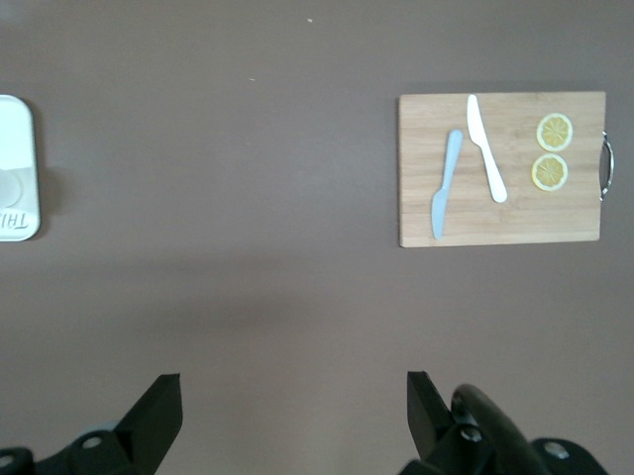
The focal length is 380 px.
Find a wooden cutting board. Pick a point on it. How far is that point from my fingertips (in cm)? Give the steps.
Where the fingertips would meet: pixel (293, 378), depth ≈ 16.4 cm
Wooden cutting board: pixel (533, 215), depth ≈ 62.1 cm
Forward = object depth - fingertip depth = 62.1 - 16.4 = 45.7 cm
Right of the fingertips ≈ 36.0 cm
Down from the fingertips ≈ -9.9 cm
Distance = sqrt(forward^2 + right^2 + down^2) = sqrt(45.7^2 + 36.0^2 + (-9.9)^2) = 59.0 cm
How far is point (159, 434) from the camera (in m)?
0.130
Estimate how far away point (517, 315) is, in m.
0.646
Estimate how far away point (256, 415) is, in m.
0.645
